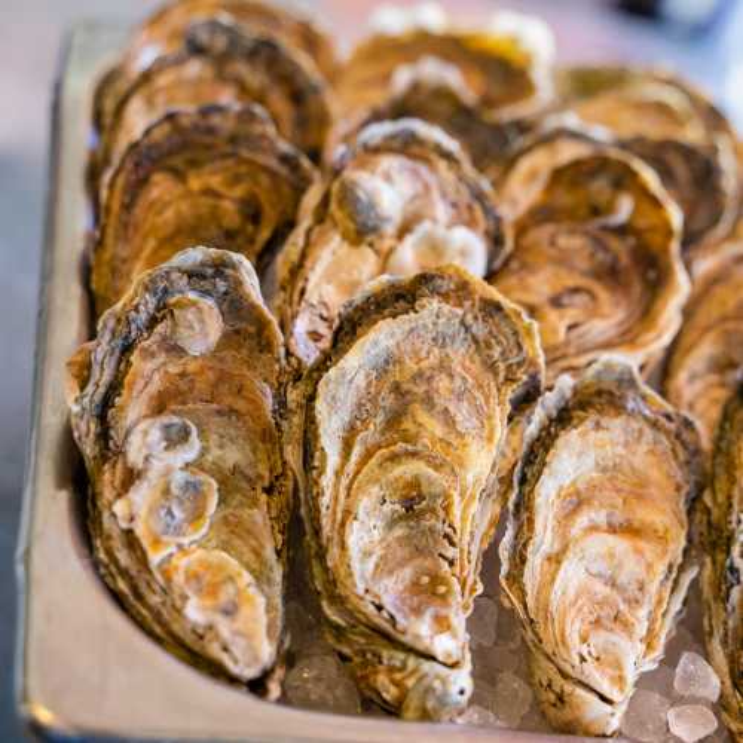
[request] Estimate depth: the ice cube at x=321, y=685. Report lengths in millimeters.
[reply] ~344 mm
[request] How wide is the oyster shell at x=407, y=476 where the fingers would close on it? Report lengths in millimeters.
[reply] ~45 mm
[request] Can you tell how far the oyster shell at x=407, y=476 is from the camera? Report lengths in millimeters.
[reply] ~352 mm
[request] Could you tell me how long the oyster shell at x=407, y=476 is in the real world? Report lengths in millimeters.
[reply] ~95 mm
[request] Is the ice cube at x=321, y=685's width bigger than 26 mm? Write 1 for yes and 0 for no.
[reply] 0
